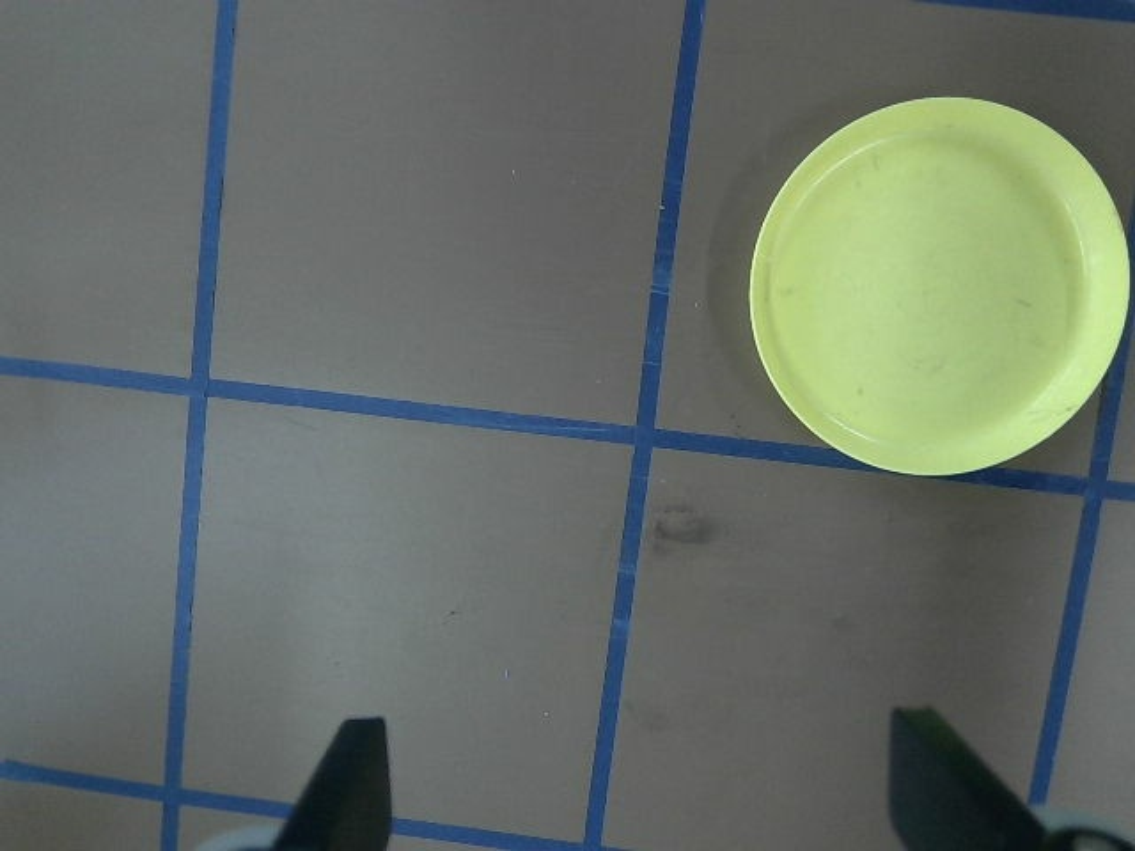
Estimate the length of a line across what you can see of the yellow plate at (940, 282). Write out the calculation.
Physical span ≈ 18.5 cm
Edge pixels: (857, 120), (1022, 450)
Span in pixels = √((1022 − 857)² + (450 − 120)²) = 369 px
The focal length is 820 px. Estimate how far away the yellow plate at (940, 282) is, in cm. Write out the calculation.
Depth = focal length × physical span ÷ span in pixels = 820 × 18.5 ÷ 369 = 41.1 cm
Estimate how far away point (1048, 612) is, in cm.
43.6
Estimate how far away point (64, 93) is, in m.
0.435
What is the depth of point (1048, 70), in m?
0.408
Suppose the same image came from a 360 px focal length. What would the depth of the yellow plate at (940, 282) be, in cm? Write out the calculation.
Depth = focal length × physical span ÷ span in pixels = 360 × 18.5 ÷ 369 = 18.0 cm
